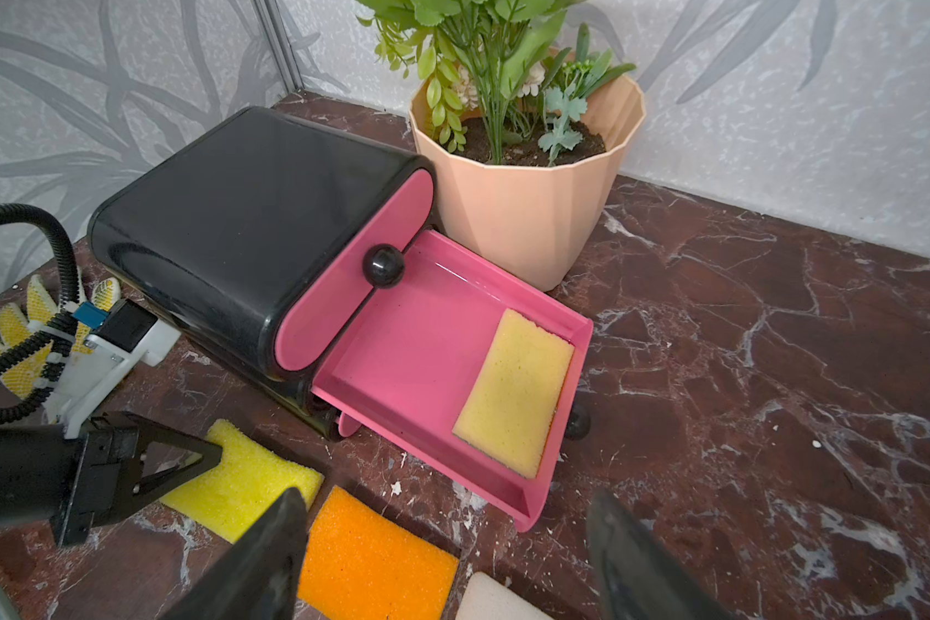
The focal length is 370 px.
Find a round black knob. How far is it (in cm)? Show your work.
Location: (384, 260)
Edges: (383, 244), (383, 287)
Apparent span = 287 - 244 = 43 px
Physical span ~ 2.8 cm
Distance from the camera = focal length * physical span / apparent span = 370 * 2.8 / 43 = 24.1 cm
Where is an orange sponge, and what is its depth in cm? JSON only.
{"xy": [376, 572], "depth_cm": 27.3}
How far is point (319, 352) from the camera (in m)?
0.256
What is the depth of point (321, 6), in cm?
65.7
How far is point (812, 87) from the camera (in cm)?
40.4
